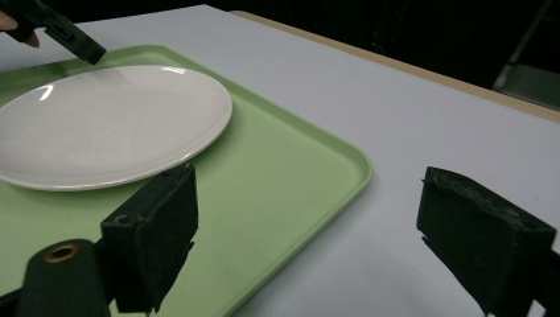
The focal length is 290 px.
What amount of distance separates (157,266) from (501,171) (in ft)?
0.963

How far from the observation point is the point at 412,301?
0.535ft

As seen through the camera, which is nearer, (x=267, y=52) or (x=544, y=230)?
(x=544, y=230)

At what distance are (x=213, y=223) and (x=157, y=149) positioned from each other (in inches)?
3.85

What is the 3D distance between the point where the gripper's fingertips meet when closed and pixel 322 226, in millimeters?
88

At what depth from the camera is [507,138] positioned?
29.3cm

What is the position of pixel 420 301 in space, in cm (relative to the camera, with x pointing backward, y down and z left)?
(-16.3, 8.2, -8.1)

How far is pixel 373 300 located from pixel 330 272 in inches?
1.09

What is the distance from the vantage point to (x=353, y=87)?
365 millimetres

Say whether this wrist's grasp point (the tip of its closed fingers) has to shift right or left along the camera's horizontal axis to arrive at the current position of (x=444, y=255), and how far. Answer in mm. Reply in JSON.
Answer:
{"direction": "right", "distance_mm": 39}

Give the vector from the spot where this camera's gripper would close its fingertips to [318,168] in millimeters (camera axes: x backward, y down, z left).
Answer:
(-127, 2, -24)

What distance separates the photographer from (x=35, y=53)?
411 mm

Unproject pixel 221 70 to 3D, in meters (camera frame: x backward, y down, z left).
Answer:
(-0.391, -0.119, 0.079)

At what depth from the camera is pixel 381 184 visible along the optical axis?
23.7 centimetres

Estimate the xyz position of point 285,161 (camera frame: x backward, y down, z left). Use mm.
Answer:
(-245, 3, -5)

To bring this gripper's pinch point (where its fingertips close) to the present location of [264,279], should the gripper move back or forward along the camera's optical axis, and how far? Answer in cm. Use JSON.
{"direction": "forward", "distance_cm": 4.7}

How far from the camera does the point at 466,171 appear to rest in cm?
25.3

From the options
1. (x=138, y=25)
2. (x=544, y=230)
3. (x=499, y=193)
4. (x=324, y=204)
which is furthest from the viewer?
(x=138, y=25)

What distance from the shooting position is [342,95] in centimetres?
34.8

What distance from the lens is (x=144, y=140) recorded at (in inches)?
10.24

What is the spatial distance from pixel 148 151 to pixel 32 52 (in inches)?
13.12

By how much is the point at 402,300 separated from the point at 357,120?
189mm

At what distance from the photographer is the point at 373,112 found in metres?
0.321

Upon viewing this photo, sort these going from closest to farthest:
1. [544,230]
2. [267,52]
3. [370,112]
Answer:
[544,230]
[370,112]
[267,52]

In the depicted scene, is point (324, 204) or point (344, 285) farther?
point (324, 204)

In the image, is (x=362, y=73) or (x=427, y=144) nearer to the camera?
(x=427, y=144)

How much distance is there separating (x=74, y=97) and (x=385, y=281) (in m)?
0.334
